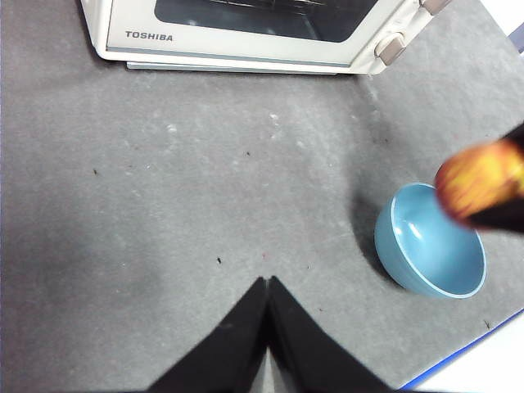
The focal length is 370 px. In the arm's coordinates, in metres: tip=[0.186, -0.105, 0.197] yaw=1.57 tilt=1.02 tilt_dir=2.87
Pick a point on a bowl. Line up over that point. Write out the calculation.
Bowl: at (431, 250)
Going straight down, the gripper lands at: (166, 378)
Error right in the image ≈ 0.274 m
Error up in the image ≈ 0.148 m
Image right, in the arm's axes = (cos(yaw), sin(yaw)) = (cos(1.57), sin(1.57)) = (0.001, 1.000)
Image up, in the arm's axes = (-sin(yaw), cos(yaw)) = (-1.000, 0.001)
Move = error right * image right + error up * image up = 0.274 * (0.001, 1.000) + 0.148 * (-1.000, 0.001) = (-0.148, 0.274) m
Target = tip + move = (0.186, -0.105) + (-0.148, 0.274) = (0.038, 0.169) m
Distance to move = sqrt((-0.148)^2 + 0.274^2) = 0.311 m
Lined up before the move (within 0.02 m)? 0.311 >= 0.02, so no
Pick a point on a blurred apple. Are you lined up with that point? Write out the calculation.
Blurred apple: at (481, 178)
Going straight down, the gripper lands at: (166, 378)
Error right in the image ≈ 0.181 m
Error up in the image ≈ 0.122 m
Image right, in the arm's axes = (cos(yaw), sin(yaw)) = (cos(1.57), sin(1.57)) = (0.001, 1.000)
Image up, in the arm's axes = (-sin(yaw), cos(yaw)) = (-1.000, 0.001)
Move = error right * image right + error up * image up = 0.181 * (0.001, 1.000) + 0.122 * (-1.000, 0.001) = (-0.122, 0.181) m
Target = tip + move = (0.186, -0.105) + (-0.122, 0.181) = (0.064, 0.076) m
Distance to move = sqrt((-0.122)^2 + 0.181^2) = 0.218 m
Lined up (within 0.02 m)? 0.218 >= 0.02, so no
